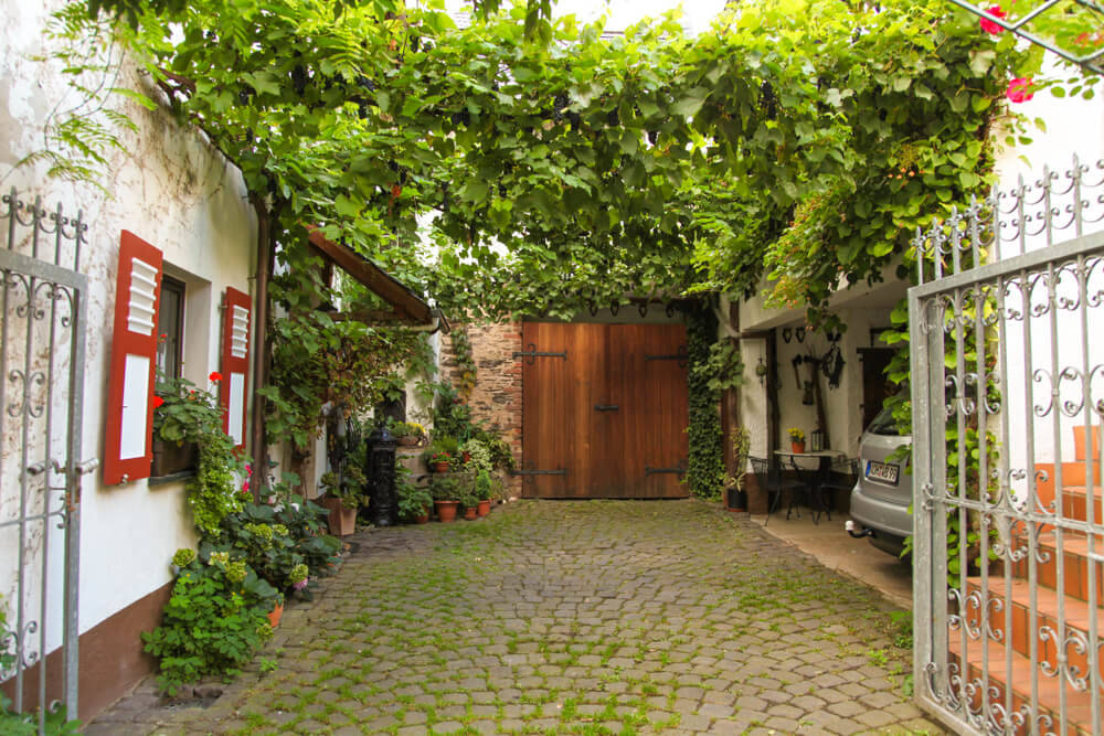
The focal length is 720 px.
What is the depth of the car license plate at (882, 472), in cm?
495.3
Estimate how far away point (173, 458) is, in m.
3.566
